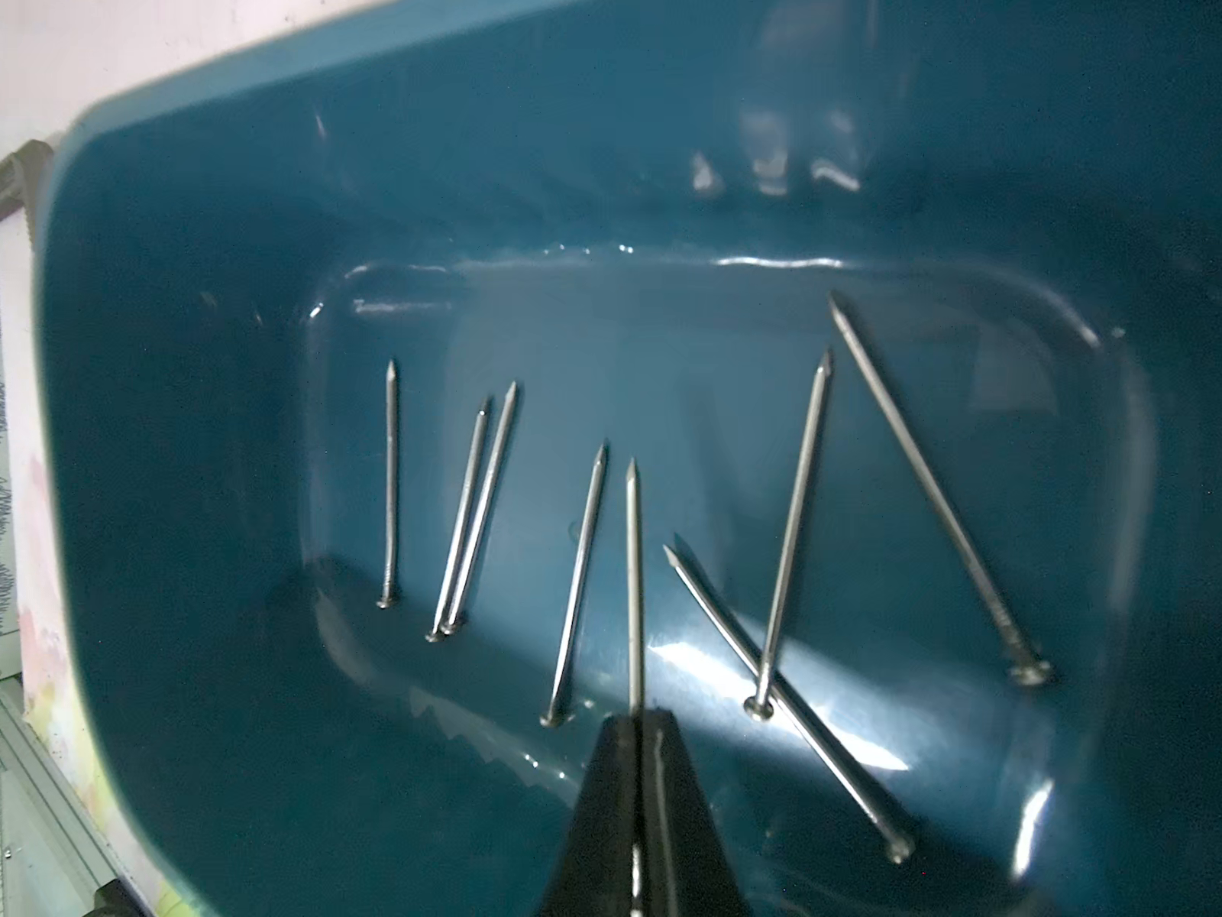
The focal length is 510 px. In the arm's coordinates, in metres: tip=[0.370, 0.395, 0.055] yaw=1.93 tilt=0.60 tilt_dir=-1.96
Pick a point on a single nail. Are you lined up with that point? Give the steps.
Single nail: pixel (634, 571)
Where the gripper would land, going straight down: (695, 664)
Error right in the picture ≈ -0.016 m
Error up in the picture ≈ 0.020 m
Picture right, in the arm's axes = (cos(yaw), sin(yaw)) = (cos(1.93), sin(1.93)) = (-0.352, 0.936)
Picture up, in the arm's axes = (-sin(yaw), cos(yaw)) = (-0.936, -0.352)
Move = error right × picture right + error up × picture up = -0.016 × (-0.352, 0.936) + 0.020 × (-0.936, -0.352) = (-0.013, -0.022) m
Goal = tip + move = (0.370, 0.395) + (-0.013, -0.022) = (0.357, 0.373) m
Length of the move = √((-0.013)² + (-0.022)²) = 0.026 m
Lined up (within 0.02 m)? 0.026 ≥ 0.02, so no
